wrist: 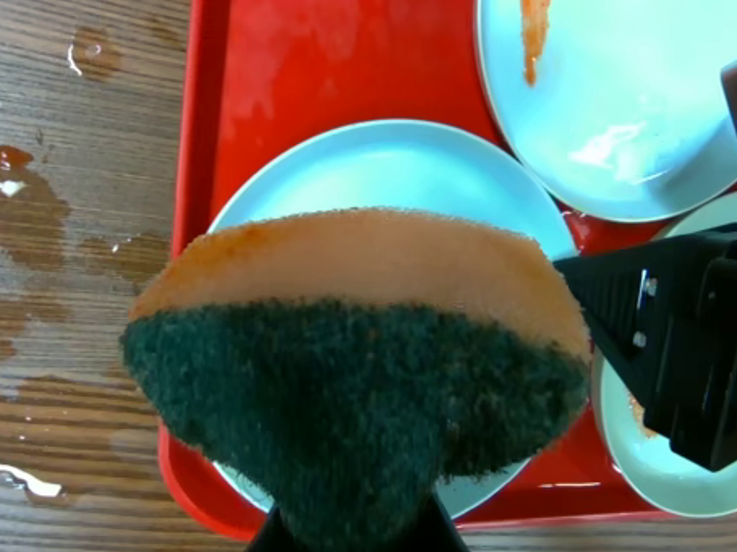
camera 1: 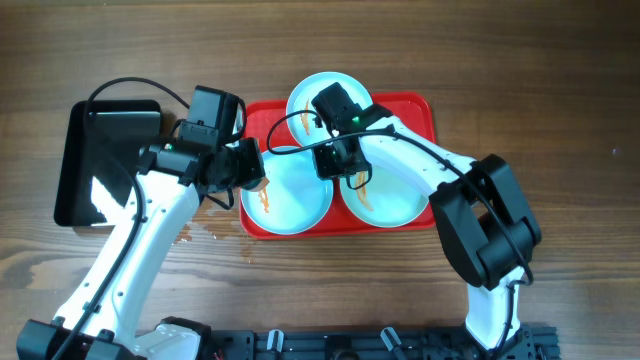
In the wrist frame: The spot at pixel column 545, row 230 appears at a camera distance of 239 mm.
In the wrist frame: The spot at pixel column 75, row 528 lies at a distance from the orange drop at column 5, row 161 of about 154 mm.
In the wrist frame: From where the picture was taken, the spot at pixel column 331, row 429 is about 64 mm away.
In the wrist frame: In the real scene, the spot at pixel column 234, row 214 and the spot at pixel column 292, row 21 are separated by 82 mm, point to point.
